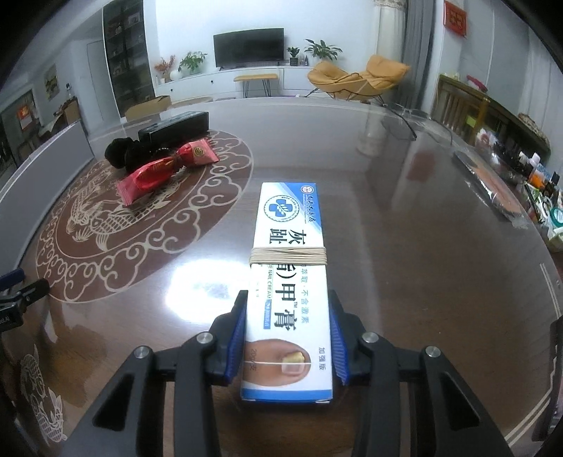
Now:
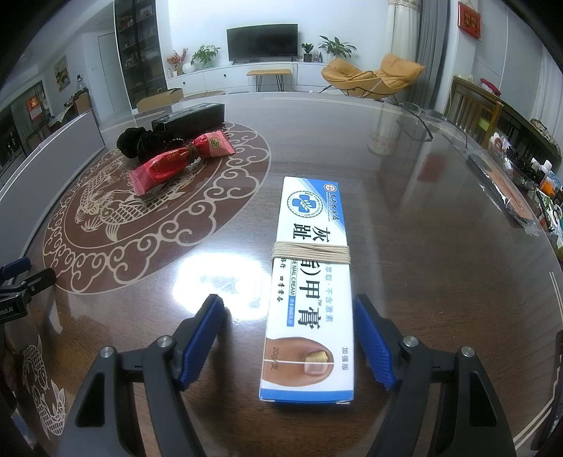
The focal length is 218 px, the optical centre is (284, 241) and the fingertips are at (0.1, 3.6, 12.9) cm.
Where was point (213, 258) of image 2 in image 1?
[197, 264]
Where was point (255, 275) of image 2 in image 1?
[240, 278]
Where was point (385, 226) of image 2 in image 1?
[373, 226]
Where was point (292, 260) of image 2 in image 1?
[268, 264]
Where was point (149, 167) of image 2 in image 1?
[135, 178]
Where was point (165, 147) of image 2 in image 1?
[151, 157]
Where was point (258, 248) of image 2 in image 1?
[240, 253]
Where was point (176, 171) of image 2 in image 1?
[162, 180]
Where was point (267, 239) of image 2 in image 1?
[249, 244]
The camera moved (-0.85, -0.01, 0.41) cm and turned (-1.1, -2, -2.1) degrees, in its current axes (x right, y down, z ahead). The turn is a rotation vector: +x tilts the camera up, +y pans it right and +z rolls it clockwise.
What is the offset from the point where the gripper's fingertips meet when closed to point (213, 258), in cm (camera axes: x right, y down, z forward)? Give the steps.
Match in image 1: (197, 264)
Lens distortion: small
With the camera's turn undone = (197, 264) rotated by (1.1, 2, 2.1) degrees = (205, 256)
Shift in x = 205 - 213 = -8 px, too small to triangulate
Depth by eye ≈ 14.4 cm
Right of the camera ≈ -5.0 cm
Down from the camera ≈ 1.2 cm
From the fingertips = (right, down, depth) - fingertips = (-5.0, 1.2, 14.4) - (0.1, 3.6, 12.9) = (-5.1, -2.4, 1.5) cm
Is that point where the fingertips would close? no
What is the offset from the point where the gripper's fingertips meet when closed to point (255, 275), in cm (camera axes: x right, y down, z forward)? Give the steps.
Match in image 1: (240, 278)
Lens distortion: too large to triangulate
Depth by eye ≈ 13.6 cm
Right of the camera = (x - centre x) * depth / focal length = (255 - 284) * 13.6 / 218 = -1.8 cm
Down from the camera = (y - centre y) * depth / focal length = (275 - 241) * 13.6 / 218 = 2.1 cm
From the fingertips = (right, down, depth) - fingertips = (-1.8, 2.1, 13.6) - (0.1, 3.6, 12.9) = (-1.9, -1.5, 0.7) cm
Is that point where the fingertips would close? maybe
